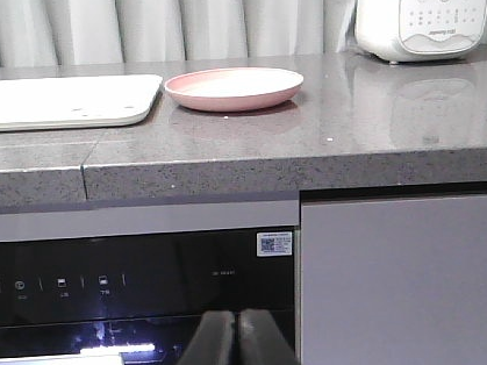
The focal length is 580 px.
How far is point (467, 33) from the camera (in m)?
0.977
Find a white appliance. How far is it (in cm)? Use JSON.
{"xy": [422, 0], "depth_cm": 94.8}
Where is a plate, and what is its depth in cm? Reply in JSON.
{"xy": [252, 83], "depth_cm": 88.8}
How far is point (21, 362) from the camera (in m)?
0.717
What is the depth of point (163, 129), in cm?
70.9
